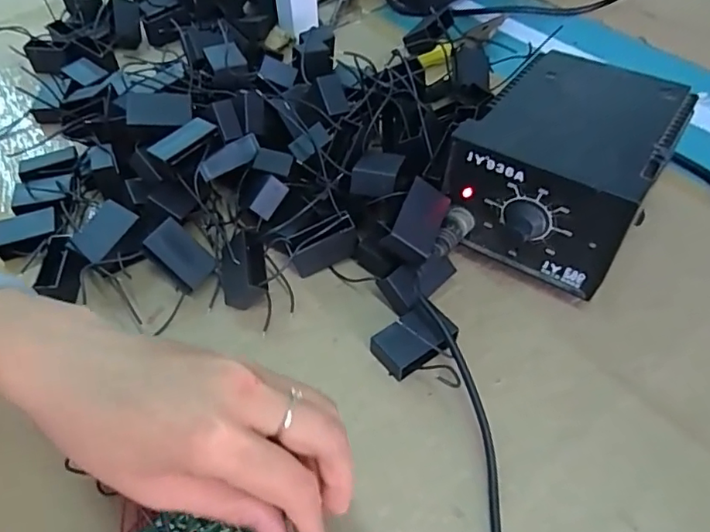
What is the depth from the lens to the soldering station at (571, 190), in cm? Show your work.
Edge pixels: (605, 63), (504, 265)
True size parallel to the image plane ≈ 15.3 cm
Apparent size = √((605 − 504)² + (265 − 63)²) = 226 px
Focal length ≈ 550 px
Depth = focal length × true size / apparent size = 550 × 15.3 / 226 = 37.2 cm
